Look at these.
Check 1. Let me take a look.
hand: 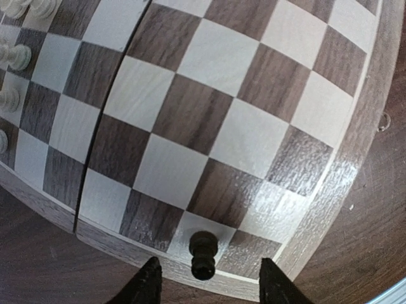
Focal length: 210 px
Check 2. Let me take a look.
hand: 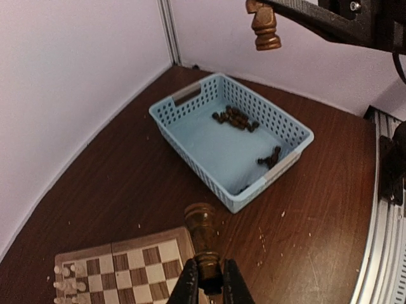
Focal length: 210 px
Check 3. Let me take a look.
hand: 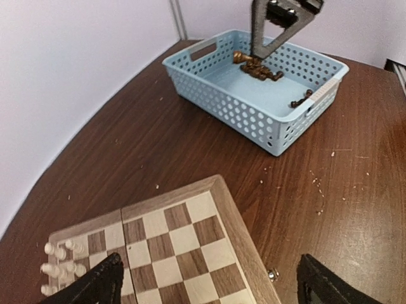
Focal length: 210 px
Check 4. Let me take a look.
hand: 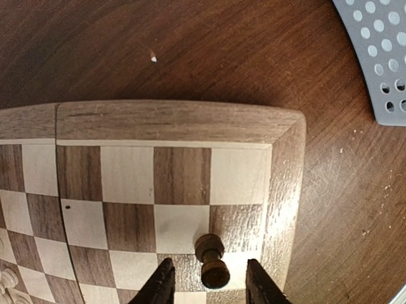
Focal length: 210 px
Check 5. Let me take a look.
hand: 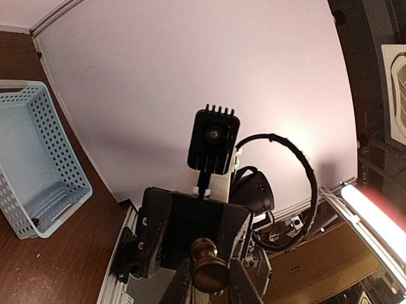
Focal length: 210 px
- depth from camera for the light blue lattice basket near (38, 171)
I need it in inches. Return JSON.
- {"estimate_in": 15.0}
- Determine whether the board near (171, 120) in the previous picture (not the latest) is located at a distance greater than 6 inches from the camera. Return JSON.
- {"estimate": false}
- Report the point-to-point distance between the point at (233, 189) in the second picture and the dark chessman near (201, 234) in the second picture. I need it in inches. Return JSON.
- {"estimate_in": 12.3}
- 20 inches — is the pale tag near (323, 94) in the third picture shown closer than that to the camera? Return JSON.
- {"estimate": true}
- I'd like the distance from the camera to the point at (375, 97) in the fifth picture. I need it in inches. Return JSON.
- {"estimate_in": 82.5}
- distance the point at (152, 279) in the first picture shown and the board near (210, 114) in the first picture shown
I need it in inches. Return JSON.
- {"estimate_in": 3.0}
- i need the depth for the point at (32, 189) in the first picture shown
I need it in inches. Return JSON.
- {"estimate_in": 4.1}
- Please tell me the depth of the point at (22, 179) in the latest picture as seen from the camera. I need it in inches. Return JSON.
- {"estimate_in": 12.9}
